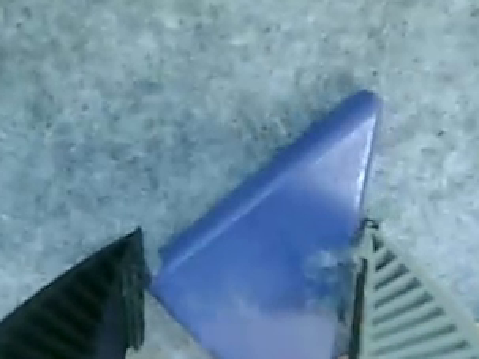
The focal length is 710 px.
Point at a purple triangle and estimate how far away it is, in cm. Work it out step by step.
Location: (250, 279)
Opposite edges: (173, 240), (341, 272)
Size in the image = √((341 − 173)² + (272 − 240)²) = 171 px
True size ≈ 2.8 cm
Depth = focal length × true size ÷ size in the image = 710 × 2.8 ÷ 171 = 11.6 cm
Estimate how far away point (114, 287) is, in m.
0.111
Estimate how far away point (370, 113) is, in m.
0.110
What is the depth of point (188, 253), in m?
0.116
